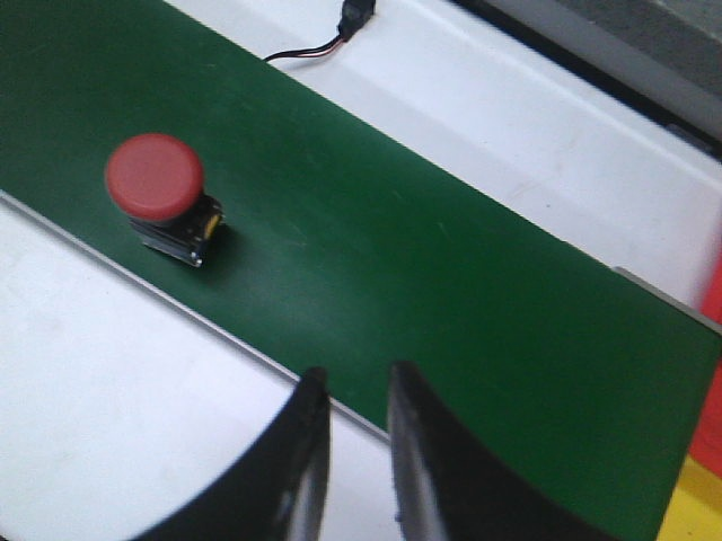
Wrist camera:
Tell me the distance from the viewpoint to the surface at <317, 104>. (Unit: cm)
32.8 cm
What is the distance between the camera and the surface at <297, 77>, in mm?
409 mm
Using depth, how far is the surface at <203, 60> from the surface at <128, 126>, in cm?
6.0 cm
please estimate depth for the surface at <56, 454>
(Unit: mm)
324 mm
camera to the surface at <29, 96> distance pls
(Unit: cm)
31.2 cm
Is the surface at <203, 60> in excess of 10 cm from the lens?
Yes
